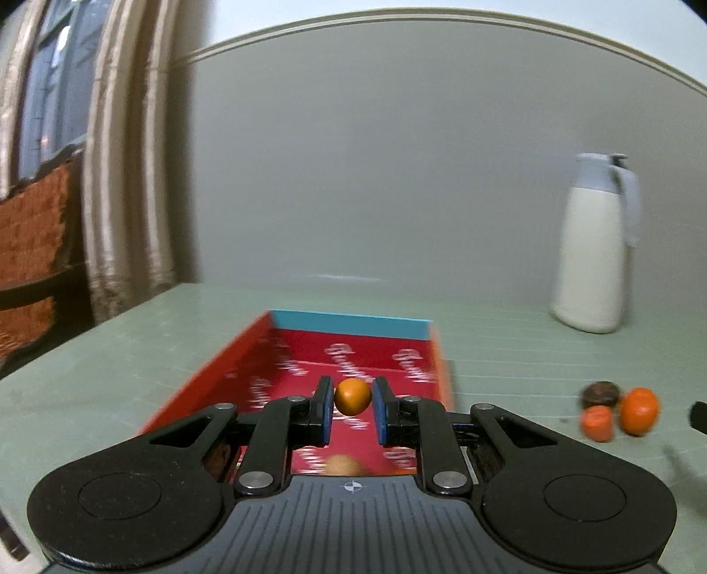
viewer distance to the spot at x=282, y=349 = 0.347 meters
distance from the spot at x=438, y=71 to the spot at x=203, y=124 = 0.496 meters
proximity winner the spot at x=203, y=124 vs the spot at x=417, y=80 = The spot at x=417, y=80
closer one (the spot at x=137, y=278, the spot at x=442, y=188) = The spot at x=442, y=188
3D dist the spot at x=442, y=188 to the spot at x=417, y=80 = 0.208 meters
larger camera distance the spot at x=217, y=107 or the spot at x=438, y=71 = The spot at x=217, y=107
